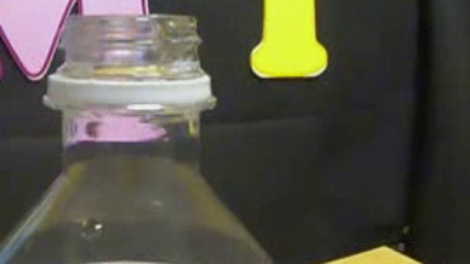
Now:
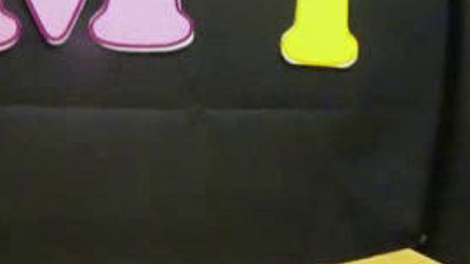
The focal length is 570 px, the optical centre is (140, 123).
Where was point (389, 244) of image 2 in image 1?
[369, 240]
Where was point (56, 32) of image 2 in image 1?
[35, 68]
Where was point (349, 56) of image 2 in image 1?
[318, 65]
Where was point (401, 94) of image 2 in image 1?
[373, 98]
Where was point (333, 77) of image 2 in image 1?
[304, 86]
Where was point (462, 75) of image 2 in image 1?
[434, 73]
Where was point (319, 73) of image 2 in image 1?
[290, 84]
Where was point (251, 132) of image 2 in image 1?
[227, 146]
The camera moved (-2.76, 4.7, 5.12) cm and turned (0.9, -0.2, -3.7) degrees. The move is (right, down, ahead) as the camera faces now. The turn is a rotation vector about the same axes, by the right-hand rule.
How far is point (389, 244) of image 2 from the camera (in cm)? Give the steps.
Same point in image 1: (369, 240)
Lens distortion: too large to triangulate
Depth by eye ≈ 97.8 cm
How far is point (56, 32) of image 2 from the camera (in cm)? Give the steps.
Same point in image 1: (35, 68)
Lens distortion: too large to triangulate
Depth by eye ≈ 68.0 cm
